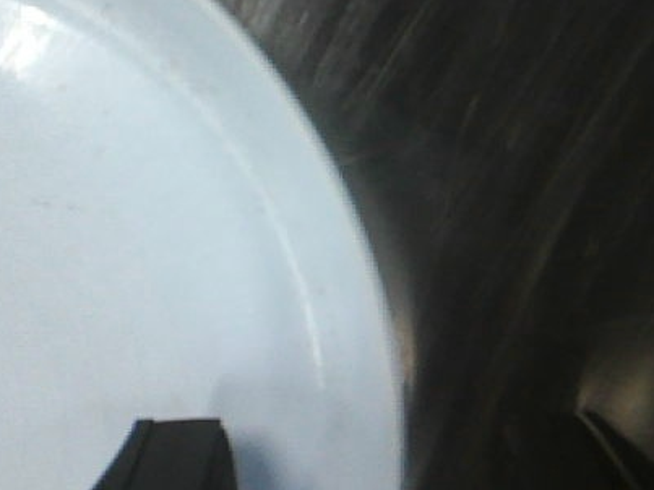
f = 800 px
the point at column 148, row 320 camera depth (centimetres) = 13.0
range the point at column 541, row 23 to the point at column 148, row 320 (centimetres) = 7.9
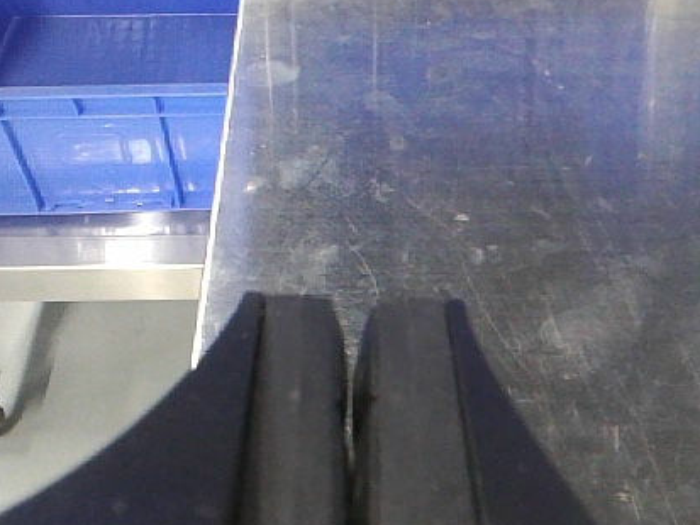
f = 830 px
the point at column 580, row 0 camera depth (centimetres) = 40.0
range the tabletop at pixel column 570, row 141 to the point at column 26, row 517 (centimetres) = 30.7
